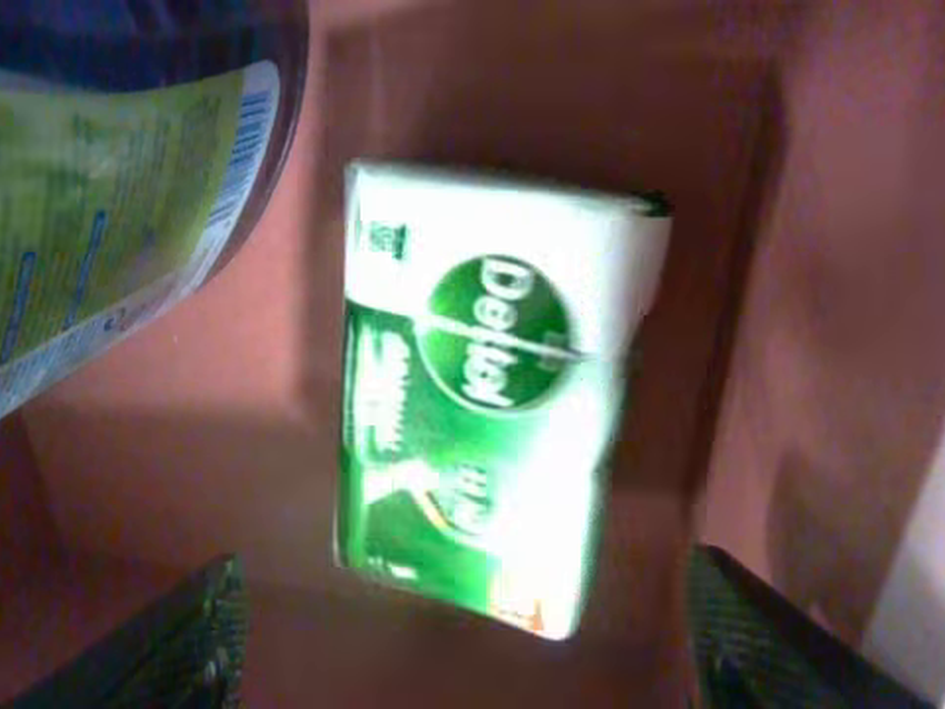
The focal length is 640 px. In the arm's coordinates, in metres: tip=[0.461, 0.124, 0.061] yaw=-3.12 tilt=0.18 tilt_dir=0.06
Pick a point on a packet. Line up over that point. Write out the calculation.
Packet: pixel (485, 396)
Where the gripper would land: (480, 455)
Error right in the picture ≈ 0.000 m
Error up in the picture ≈ 0.013 m
Picture right, in the arm's axes = (cos(yaw), sin(yaw)) = (cos(-3.12), sin(-3.12)) = (-1.000, -0.022)
Picture up, in the arm's axes = (-sin(yaw), cos(yaw)) = (0.022, -1.000)
Move = error right × picture right + error up × picture up = 0.000 × (-1.000, -0.022) + 0.013 × (0.022, -1.000) = (0.000, -0.013) m
New position = tip + move = (0.461, 0.124) + (0.000, -0.013) = (0.461, 0.111) m
Length of the move = √(0.000² + (-0.013)²) = 0.013 m
Lined up already (within 0.02 m)? 0.013 < 0.02, so yes
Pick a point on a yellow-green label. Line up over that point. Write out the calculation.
Yellow-green label: pixel (24, 219)
Where the gripper would land: (480, 455)
Error right in the picture ≈ -0.049 m
Error up in the picture ≈ 0.055 m
Picture right, in the arm's axes = (cos(yaw), sin(yaw)) = (cos(-3.12), sin(-3.12)) = (-1.000, -0.022)
Picture up, in the arm's axes = (-sin(yaw), cos(yaw)) = (0.022, -1.000)
Move = error right × picture right + error up × picture up = -0.049 × (-1.000, -0.022) + 0.055 × (0.022, -1.000) = (0.050, -0.054) m
New position = tip + move = (0.461, 0.124) + (0.050, -0.054) = (0.511, 0.070) m
Length of the move = √(0.050² + (-0.054)²) = 0.074 m
Lined up already (within 0.02 m)? 0.074 ≥ 0.02, so no
